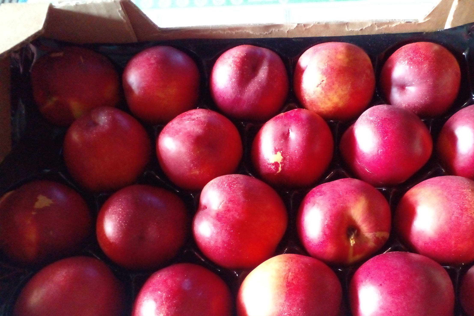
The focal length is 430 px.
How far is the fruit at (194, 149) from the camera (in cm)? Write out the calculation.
Endpoints: (155, 148), (242, 148)
True size ≈ 7.1 cm
Size in pixels = 242 - 155 = 87 px
Depth = focal length · true size / size in pixels = 430 · 7.1 / 87 = 35.1 cm
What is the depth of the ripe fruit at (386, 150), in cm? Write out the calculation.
Endpoints: (339, 145), (432, 145)
True size ≈ 7.4 cm
Size in pixels = 432 - 339 = 93 px
Depth = focal length · true size / size in pixels = 430 · 7.4 / 93 = 34.2 cm
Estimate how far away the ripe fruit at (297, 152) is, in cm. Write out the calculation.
Endpoints: (252, 147), (333, 147)
True size ≈ 6.5 cm
Size in pixels = 333 - 252 = 81 px
Depth = focal length · true size / size in pixels = 430 · 6.5 / 81 = 34.5 cm
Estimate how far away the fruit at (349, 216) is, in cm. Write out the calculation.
Endpoints: (297, 221), (391, 221)
True size ≈ 7.2 cm
Size in pixels = 391 - 297 = 94 px
Depth = focal length · true size / size in pixels = 430 · 7.2 / 94 = 32.9 cm
